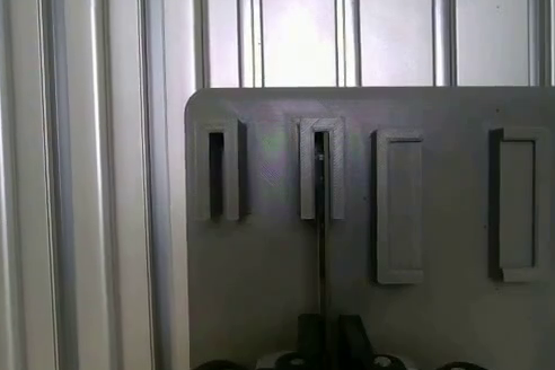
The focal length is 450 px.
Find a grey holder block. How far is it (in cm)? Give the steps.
Pixel: (399, 147)
Endpoints: (398, 129), (398, 283)
Size in pixels = 283 − 129 = 154 px
Real size ≈ 5.8 cm
Distance from the camera = focal length × real size / size in pixels = 450 × 5.8 / 154 = 16.9 cm
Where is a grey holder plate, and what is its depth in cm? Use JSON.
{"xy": [461, 182], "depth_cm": 17.4}
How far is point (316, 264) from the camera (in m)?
0.175
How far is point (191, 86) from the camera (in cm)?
17.9
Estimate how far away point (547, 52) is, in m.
0.182
